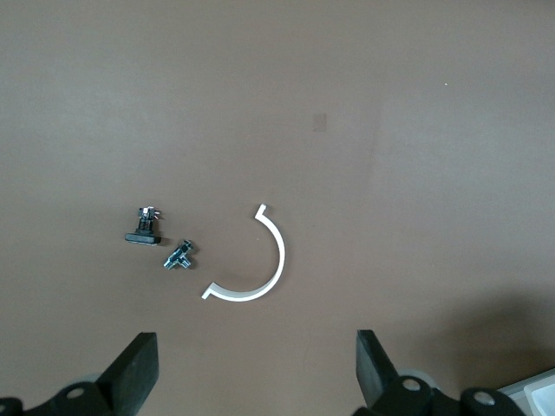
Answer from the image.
Prompt: Not the pixel distance, the real one: how far is pixel (x=509, y=61) from pixel (x=212, y=169)? I need it in centimeters.
Response: 51.4 centimetres

Prompt: Give me the range from the camera to pixel (x=31, y=294). I need it in centimeters.
Response: 60.5 centimetres

Prompt: If I'm looking through this camera, how far away is pixel (x=509, y=61)? I need it in centimeters.
Response: 53.4 centimetres

Prompt: Could you estimate how far pixel (x=303, y=358) is from the camera? I need it in centimeters.
Response: 60.5 centimetres

Prompt: What distance is pixel (x=212, y=169) from the camera at? I need it in centimeters.
Response: 57.0 centimetres

Prompt: Between pixel (x=436, y=153) and pixel (x=405, y=279), how far is it? I need it in centimeters.
Response: 22.0 centimetres

